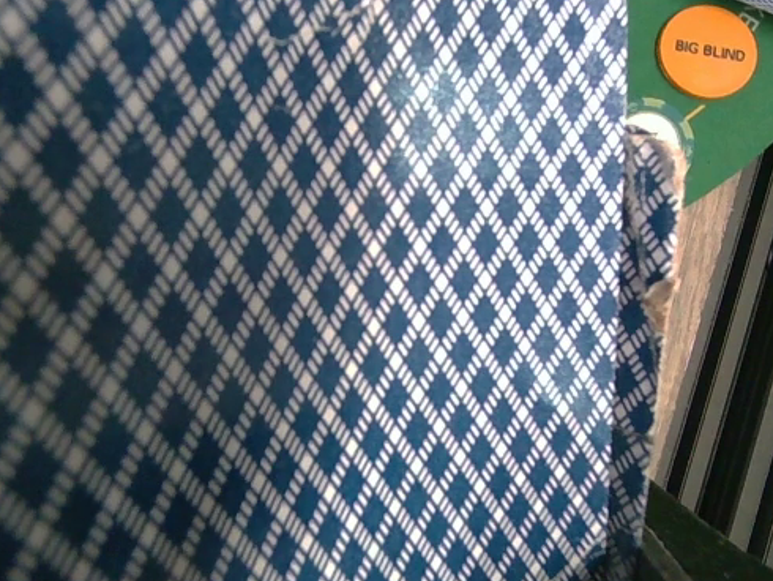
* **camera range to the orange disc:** 30.6 cm
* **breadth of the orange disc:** 4.9 cm
